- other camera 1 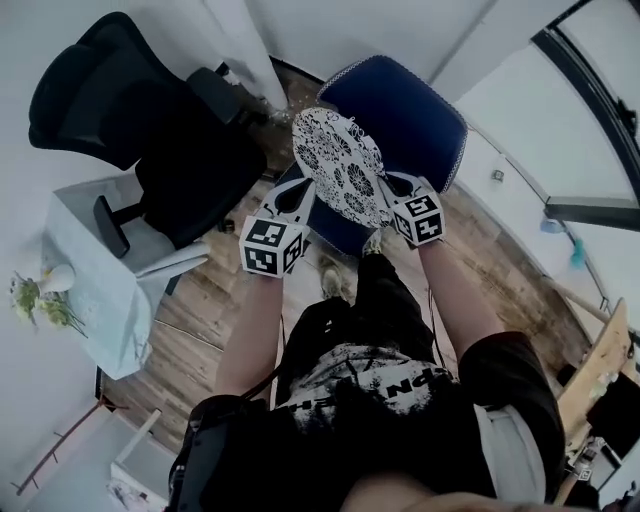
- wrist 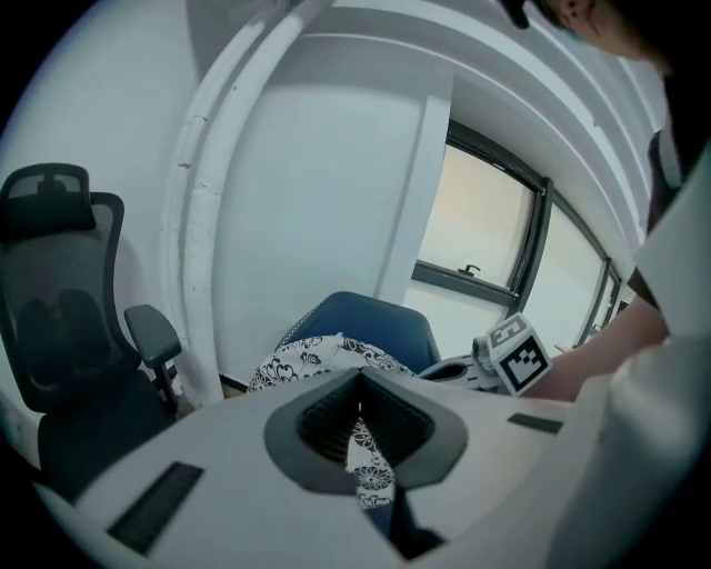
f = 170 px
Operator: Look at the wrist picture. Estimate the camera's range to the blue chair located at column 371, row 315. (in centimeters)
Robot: 42.1
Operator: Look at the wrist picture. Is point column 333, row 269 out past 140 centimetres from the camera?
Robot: nope
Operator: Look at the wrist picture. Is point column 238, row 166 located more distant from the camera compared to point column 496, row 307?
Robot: nope
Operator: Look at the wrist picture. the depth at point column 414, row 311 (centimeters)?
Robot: 43.6
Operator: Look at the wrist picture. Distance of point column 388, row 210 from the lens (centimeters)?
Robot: 51.6
